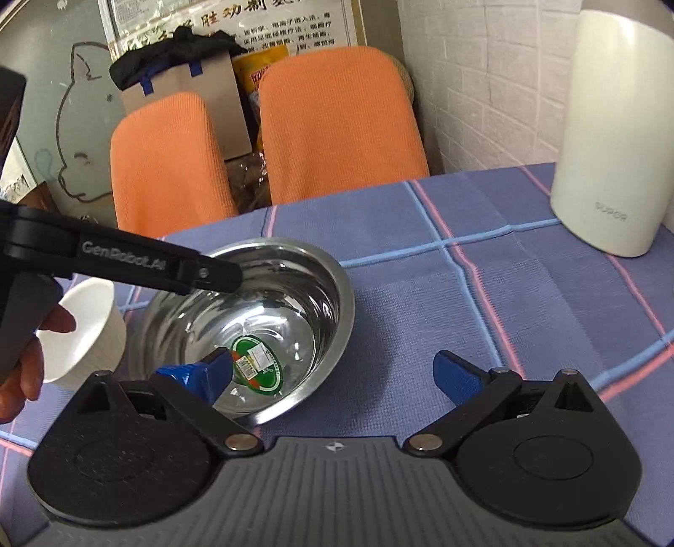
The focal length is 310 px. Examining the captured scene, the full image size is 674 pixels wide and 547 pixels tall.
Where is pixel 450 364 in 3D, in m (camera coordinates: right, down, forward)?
(0.045, 0.035, 0.115)

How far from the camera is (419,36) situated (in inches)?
29.05

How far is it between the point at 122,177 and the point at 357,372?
825 millimetres

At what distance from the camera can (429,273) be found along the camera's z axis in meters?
0.222

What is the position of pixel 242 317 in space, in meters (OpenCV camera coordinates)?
(-0.059, 0.027, 0.188)

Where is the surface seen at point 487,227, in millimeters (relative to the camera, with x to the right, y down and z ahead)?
(129, -40, 248)

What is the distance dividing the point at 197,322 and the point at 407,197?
224 millimetres

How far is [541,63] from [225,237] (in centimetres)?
51.7

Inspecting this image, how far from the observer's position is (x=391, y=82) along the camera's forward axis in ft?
2.086

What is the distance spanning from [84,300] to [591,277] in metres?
0.438

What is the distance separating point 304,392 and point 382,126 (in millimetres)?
688

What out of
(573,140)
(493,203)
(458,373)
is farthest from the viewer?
(493,203)

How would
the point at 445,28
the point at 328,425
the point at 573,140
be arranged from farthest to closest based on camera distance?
the point at 445,28 > the point at 573,140 > the point at 328,425

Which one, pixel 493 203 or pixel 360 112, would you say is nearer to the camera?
pixel 493 203

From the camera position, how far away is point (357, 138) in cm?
68.4

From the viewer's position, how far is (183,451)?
0.049 m

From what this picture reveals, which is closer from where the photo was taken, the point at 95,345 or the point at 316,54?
the point at 95,345

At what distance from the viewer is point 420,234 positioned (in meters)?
0.256

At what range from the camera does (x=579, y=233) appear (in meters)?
0.216

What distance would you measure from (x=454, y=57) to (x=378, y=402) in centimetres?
78.2

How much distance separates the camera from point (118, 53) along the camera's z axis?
75.3cm

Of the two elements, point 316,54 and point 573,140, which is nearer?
point 573,140

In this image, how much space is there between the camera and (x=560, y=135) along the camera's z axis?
0.355 metres
